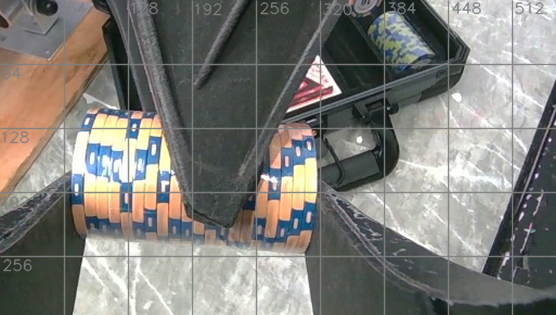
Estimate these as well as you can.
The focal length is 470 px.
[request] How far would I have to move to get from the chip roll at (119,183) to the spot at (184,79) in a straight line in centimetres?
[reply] 3.3 cm
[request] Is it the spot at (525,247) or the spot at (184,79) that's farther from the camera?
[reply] The spot at (525,247)
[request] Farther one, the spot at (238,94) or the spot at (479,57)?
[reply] The spot at (479,57)
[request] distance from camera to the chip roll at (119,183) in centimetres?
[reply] 12.1 cm
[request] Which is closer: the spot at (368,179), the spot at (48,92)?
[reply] The spot at (368,179)
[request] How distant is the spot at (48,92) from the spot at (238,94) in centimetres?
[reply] 46.1 cm
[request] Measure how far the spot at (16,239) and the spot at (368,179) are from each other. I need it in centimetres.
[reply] 36.4 cm
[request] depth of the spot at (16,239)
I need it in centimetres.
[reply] 8.5 cm
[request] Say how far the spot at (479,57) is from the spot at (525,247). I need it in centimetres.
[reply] 20.1 cm
